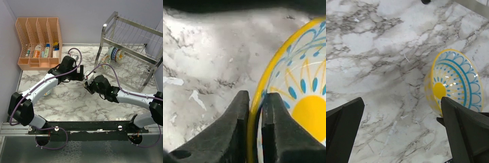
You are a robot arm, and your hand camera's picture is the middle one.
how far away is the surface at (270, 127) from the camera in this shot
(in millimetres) About 97 mm.
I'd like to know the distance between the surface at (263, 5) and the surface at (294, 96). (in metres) About 0.108 m.
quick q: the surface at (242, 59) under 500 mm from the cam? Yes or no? yes
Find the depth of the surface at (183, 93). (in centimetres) Estimated at 26.3 cm.
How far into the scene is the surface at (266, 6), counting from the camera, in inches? Its depth is about 3.1 in.
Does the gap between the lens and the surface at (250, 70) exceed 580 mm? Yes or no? no
